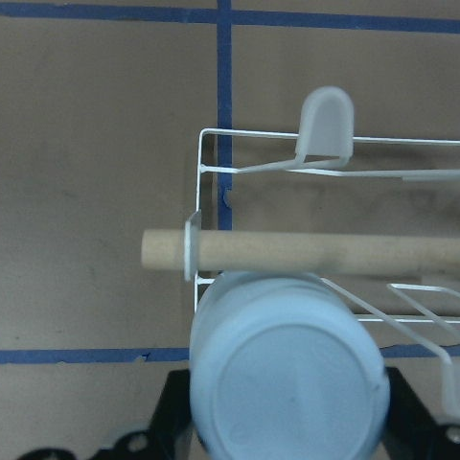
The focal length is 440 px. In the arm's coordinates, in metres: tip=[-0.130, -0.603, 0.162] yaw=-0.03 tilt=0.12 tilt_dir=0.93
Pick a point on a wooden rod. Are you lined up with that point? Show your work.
Wooden rod: at (252, 251)
Going straight down, the gripper lands at: (282, 393)
Error right in the image ≈ -0.011 m
Error up in the image ≈ 0.053 m
Image right, in the arm's axes = (cos(yaw), sin(yaw)) = (cos(-0.03), sin(-0.03)) = (1.000, -0.030)
Image up, in the arm's axes = (-sin(yaw), cos(yaw)) = (0.030, 1.000)
Move = error right × image right + error up × image up = -0.011 × (1.000, -0.030) + 0.053 × (0.030, 1.000) = (-0.009, 0.053) m
Target = tip + move = (-0.130, -0.603) + (-0.009, 0.053) = (-0.139, -0.550) m
Distance to move = √((-0.009)² + 0.053²) = 0.054 m
Lined up (within 0.02 m)? 0.054 ≥ 0.02, so no
